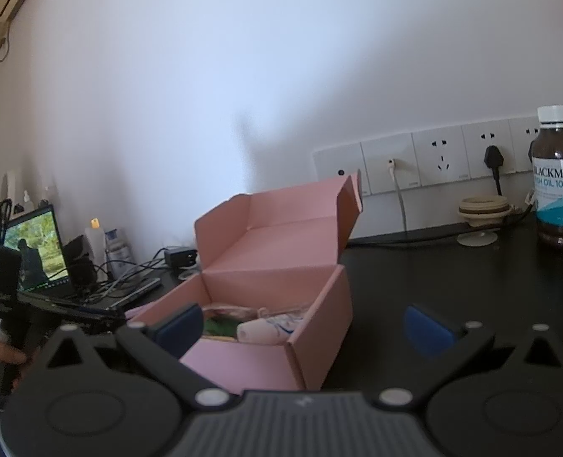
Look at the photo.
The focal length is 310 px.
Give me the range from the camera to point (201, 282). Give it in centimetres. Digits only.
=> 35.1
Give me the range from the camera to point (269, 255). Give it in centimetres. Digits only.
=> 33.3
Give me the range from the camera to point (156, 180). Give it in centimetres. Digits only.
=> 68.4
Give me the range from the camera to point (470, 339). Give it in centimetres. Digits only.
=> 7.4
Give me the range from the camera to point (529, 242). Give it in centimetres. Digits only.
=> 30.4
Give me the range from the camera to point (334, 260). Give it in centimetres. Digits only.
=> 27.8
